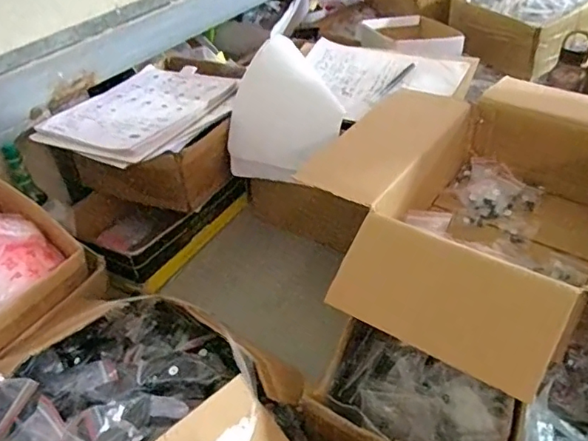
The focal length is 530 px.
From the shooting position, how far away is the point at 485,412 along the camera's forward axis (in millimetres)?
562

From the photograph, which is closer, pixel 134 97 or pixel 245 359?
pixel 245 359

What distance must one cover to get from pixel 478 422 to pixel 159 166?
564 mm

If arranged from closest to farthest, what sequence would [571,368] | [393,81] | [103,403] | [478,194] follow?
[103,403], [571,368], [478,194], [393,81]

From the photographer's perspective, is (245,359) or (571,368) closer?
(245,359)

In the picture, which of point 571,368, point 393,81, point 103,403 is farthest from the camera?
point 393,81

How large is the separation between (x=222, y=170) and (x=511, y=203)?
1.542 ft

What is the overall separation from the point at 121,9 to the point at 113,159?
326 mm

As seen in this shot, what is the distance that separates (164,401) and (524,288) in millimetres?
412

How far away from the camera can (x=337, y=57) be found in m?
0.978

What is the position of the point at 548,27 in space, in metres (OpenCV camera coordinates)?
(0.532, -0.403, 1.120)

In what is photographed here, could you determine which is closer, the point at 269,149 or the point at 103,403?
the point at 103,403

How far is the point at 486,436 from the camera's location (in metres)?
0.551

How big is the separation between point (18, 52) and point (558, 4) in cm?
106.3

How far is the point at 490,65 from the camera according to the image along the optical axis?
120.3cm

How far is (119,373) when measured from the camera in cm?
59.4

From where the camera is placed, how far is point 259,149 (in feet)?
2.889

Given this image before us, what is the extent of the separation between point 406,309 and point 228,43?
987 millimetres

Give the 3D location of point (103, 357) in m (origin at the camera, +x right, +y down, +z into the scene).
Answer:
(-0.230, 0.165, 0.636)

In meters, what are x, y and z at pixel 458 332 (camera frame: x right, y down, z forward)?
(0.188, 0.128, 0.609)

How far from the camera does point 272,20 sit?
4.637 ft

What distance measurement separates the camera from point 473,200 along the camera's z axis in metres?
0.811

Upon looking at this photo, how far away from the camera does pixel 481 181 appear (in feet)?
2.704
